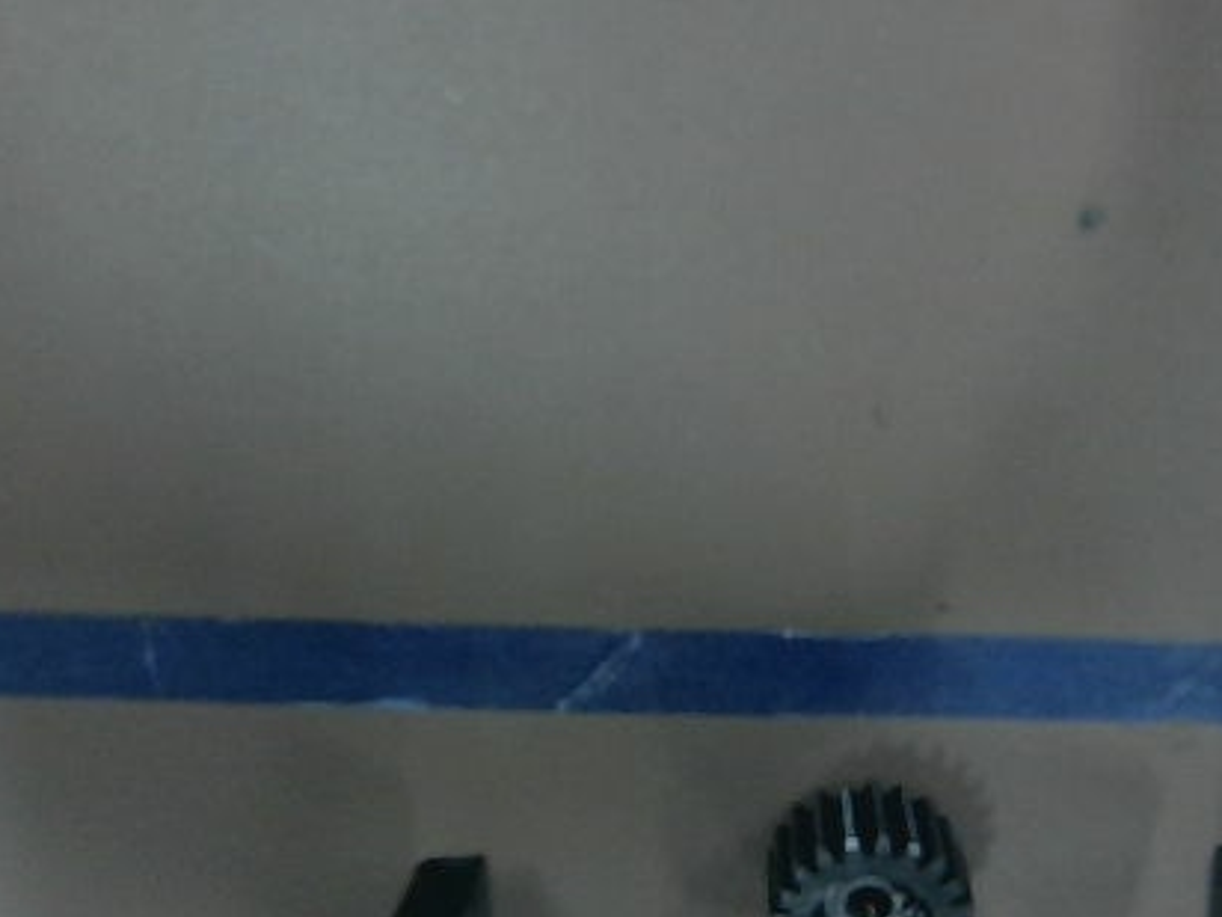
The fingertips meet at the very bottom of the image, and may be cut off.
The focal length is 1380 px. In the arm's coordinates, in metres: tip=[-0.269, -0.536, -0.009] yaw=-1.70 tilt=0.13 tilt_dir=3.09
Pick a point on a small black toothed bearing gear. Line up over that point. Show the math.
Small black toothed bearing gear: pixel (870, 897)
Where the gripper would land: (844, 899)
Offset right in the picture ~ 0.002 m
Offset up in the picture ~ 0.007 m
Picture right, in the arm's axes = (cos(yaw), sin(yaw)) = (cos(-1.70), sin(-1.70)) = (-0.129, -0.992)
Picture up, in the arm's axes = (-sin(yaw), cos(yaw)) = (0.992, -0.129)
Move = offset right * picture right + offset up * picture up = 0.002 * (-0.129, -0.992) + 0.007 * (0.992, -0.129) = (0.007, -0.003) m
Goal = tip + move = (-0.269, -0.536) + (0.007, -0.003) = (-0.262, -0.539) m
Length of the move = sqrt(0.007**2 + (-0.003)**2) = 0.008 m
Lined up before moving (within 0.02 m)? 0.008 < 0.02, so yes
